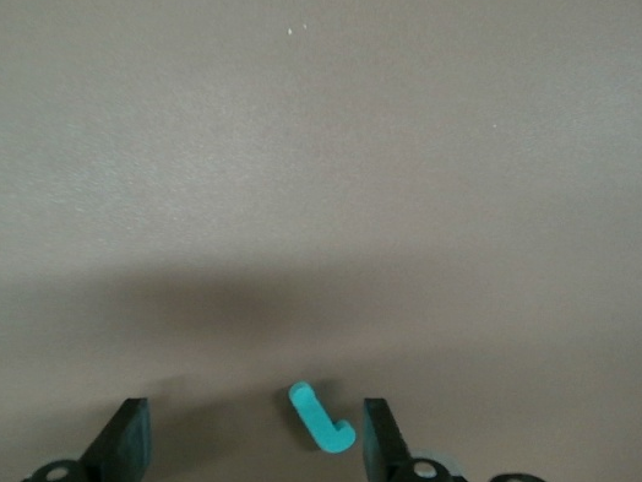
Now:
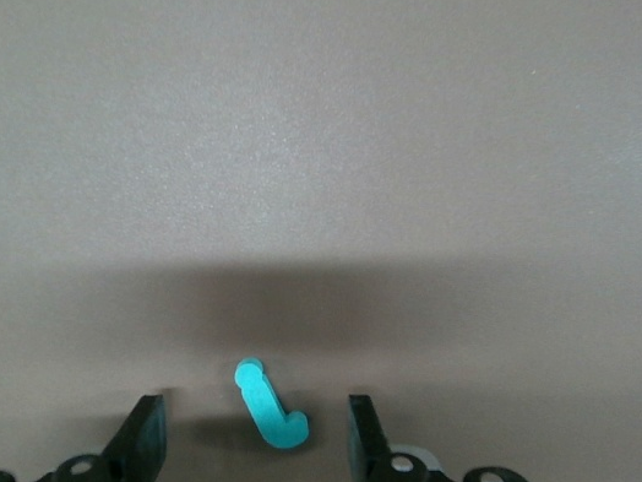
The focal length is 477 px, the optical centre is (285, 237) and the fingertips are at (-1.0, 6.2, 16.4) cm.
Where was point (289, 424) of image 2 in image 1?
[339, 432]
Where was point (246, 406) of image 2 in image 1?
[301, 419]
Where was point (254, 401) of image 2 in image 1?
[307, 415]
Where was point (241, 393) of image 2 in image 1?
[295, 408]
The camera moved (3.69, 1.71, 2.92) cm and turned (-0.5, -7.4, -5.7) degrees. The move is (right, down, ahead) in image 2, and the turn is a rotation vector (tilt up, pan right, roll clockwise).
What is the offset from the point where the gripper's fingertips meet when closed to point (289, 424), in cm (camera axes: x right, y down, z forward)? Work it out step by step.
Match in image 1: (339, 432)
Lens distortion: small
Without the rotation = (339, 432) rotated by (0.5, 7.4, 5.7) degrees = (382, 439)
Parallax in x = 382 - 289 = 93 px
Pixels from centre = 382 - 285 = 97 px
Depth = (focal length * move right - pixels from centre * move ahead) / parallax = (477 * 3.69 - 97 * 2.92) / 93 = (1760.13 - 283.24) / 93 = 1476.89 / 93 = 15.9 cm
Right of the camera = (x - centre x) * depth / focal length = (289 - 285) * 15.9 / 477 = 0.1 cm
Down from the camera = (y - centre y) * depth / focal length = (424 - 237) * 15.9 / 477 = 6.2 cm
From the fingertips = (right, down, depth) - fingertips = (0.1, 6.2, 15.9) - (-1.0, 6.2, 16.4) = (1.1, 0.0, -0.5) cm
Between the fingers? yes
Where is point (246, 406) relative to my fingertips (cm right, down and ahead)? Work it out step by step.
Match in image 1: (301, 419)
Lens distortion: small
Without the rotation = (301, 419) rotated by (0.5, 7.4, 5.7) degrees = (345, 420)
Parallax in x = 345 - 246 = 99 px
Pixels from centre = 345 - 285 = 60 px
Depth = (focal length * move right - pixels from centre * move ahead) / parallax = (477 * 3.69 - 60 * 2.92) / 99 = (1760.13 - 175.2) / 99 = 1584.93 / 99 = 16.0 cm
Right of the camera = (x - centre x) * depth / focal length = (246 - 285) * 16.0 / 477 = -1.3 cm
Down from the camera = (y - centre y) * depth / focal length = (406 - 237) * 16.0 / 477 = 5.7 cm
From the fingertips = (right, down, depth) - fingertips = (-1.3, 5.7, 16.0) - (-1.0, 6.2, 16.4) = (-0.3, -0.5, -0.4) cm
Between the fingers? yes
